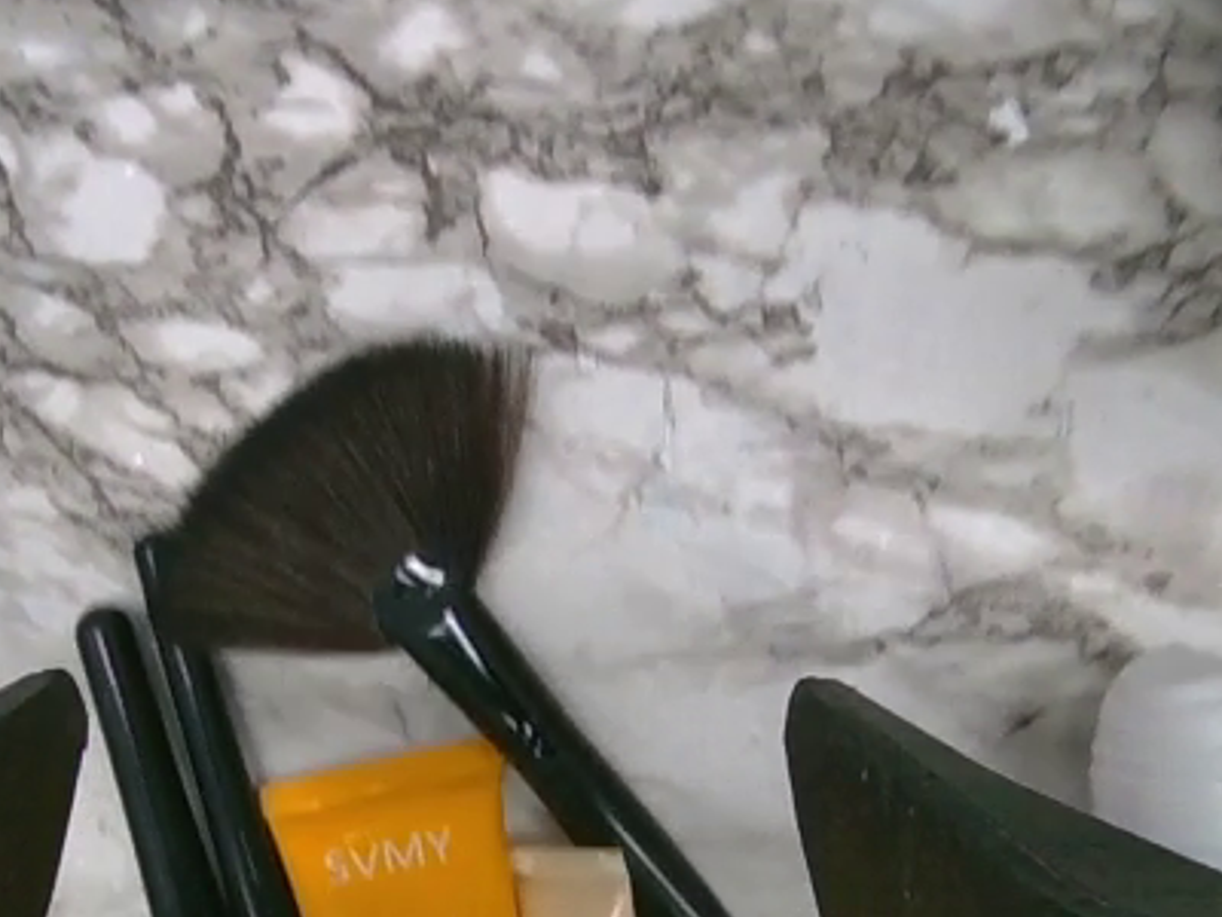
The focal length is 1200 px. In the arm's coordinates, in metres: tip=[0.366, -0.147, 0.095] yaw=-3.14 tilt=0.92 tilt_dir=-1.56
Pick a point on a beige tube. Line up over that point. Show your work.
Beige tube: at (575, 891)
Where the gripper would land: (453, 673)
Error right in the picture ≈ 0.022 m
Error up in the picture ≈ -0.038 m
Picture right, in the arm's axes = (cos(yaw), sin(yaw)) = (cos(-3.14), sin(-3.14)) = (-1.000, -0.002)
Picture up, in the arm's axes = (-sin(yaw), cos(yaw)) = (0.002, -1.000)
Move = error right × picture right + error up × picture up = 0.022 × (-1.000, -0.002) + (-0.038) × (0.002, -1.000) = (-0.022, 0.038) m
New position = tip + move = (0.366, -0.147) + (-0.022, 0.038) = (0.344, -0.109) m
Length of the move = √((-0.022)² + 0.038²) = 0.044 m
Lined up already (within 0.02 m)? 0.044 ≥ 0.02, so no
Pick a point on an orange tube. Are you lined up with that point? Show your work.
Orange tube: at (392, 842)
Where the gripper would land: (453, 673)
Error right in the picture ≈ -0.011 m
Error up in the picture ≈ -0.030 m
Picture right, in the arm's axes = (cos(yaw), sin(yaw)) = (cos(-3.14), sin(-3.14)) = (-1.000, -0.002)
Picture up, in the arm's axes = (-sin(yaw), cos(yaw)) = (0.002, -1.000)
Move = error right × picture right + error up × picture up = -0.011 × (-1.000, -0.002) + (-0.030) × (0.002, -1.000) = (0.011, 0.030) m
New position = tip + move = (0.366, -0.147) + (0.011, 0.030) = (0.377, -0.117) m
Length of the move = √(0.011² + 0.030²) = 0.032 m
Lined up (within 0.02 m)? 0.032 ≥ 0.02, so no
